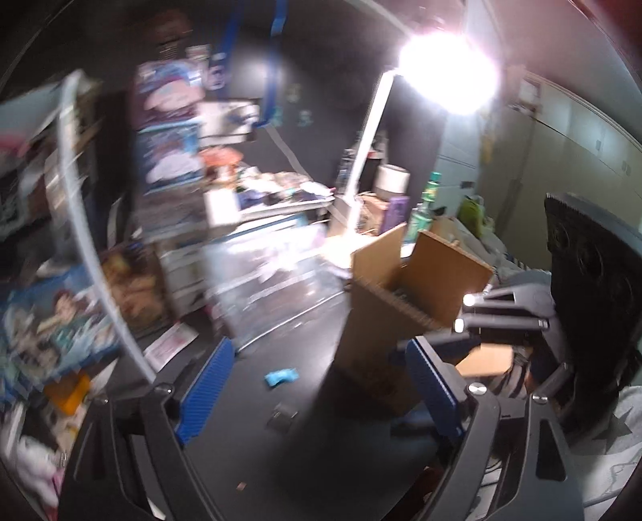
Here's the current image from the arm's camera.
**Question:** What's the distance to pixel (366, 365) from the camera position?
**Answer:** 289 mm

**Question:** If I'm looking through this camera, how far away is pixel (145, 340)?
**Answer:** 303 mm

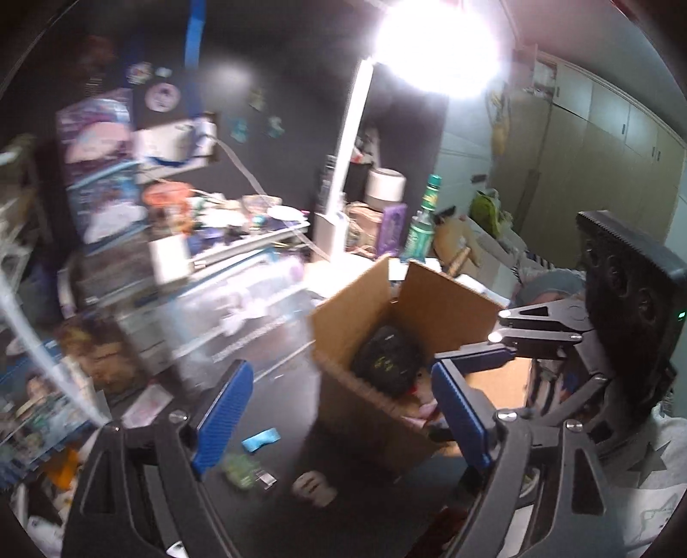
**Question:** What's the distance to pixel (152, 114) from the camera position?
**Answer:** 261 mm

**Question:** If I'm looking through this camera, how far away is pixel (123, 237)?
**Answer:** 224 mm

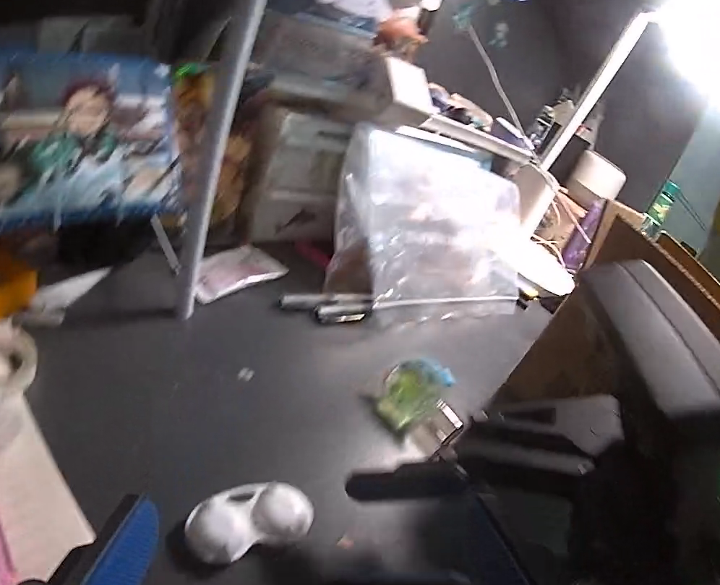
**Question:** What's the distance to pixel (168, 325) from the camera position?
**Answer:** 277 mm

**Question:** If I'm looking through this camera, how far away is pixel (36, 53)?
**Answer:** 181 mm

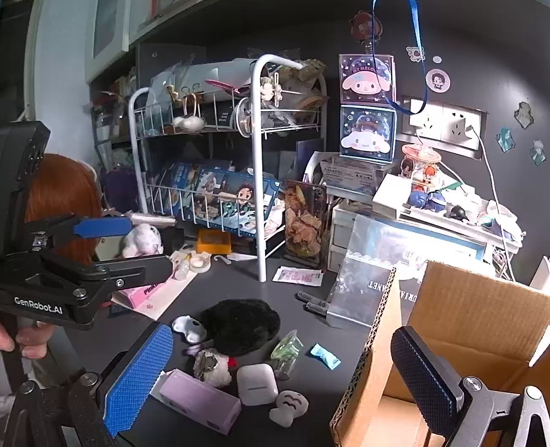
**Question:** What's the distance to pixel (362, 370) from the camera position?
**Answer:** 98 mm

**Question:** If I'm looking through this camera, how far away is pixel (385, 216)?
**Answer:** 360 mm

